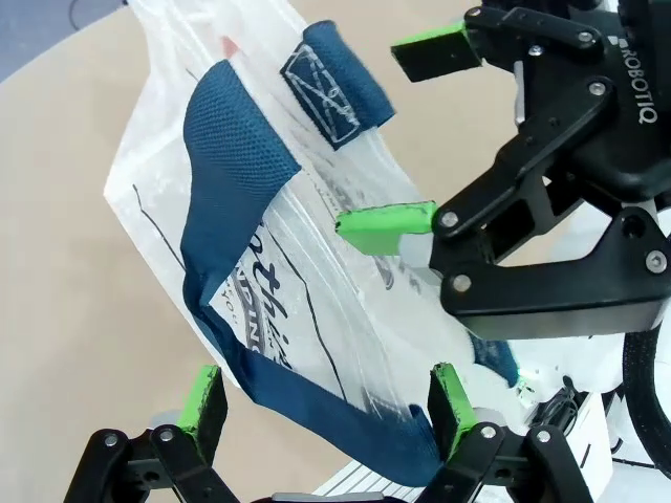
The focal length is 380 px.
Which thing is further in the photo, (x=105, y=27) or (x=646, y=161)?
(x=105, y=27)

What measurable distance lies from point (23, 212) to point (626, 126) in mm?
438

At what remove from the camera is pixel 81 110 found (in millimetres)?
303

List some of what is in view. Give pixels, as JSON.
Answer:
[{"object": "navy strap", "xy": [225, 158]}]

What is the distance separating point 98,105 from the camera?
1.018ft

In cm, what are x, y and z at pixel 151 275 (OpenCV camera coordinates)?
(-17.9, 1.8, 34.1)

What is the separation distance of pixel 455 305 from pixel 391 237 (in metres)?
0.034

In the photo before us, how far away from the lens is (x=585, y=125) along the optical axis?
0.083 m

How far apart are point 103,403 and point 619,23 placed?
0.471 m

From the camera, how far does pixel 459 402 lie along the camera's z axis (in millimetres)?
112

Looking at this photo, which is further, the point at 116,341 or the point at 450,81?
the point at 450,81

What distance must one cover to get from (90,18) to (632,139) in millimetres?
1579

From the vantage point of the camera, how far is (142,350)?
338mm

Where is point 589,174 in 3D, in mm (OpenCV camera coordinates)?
(69, -23, 86)

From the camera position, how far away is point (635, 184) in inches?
2.89

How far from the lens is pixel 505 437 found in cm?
9.5

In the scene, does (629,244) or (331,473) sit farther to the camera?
(331,473)

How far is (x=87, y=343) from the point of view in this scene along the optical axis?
12.38 inches
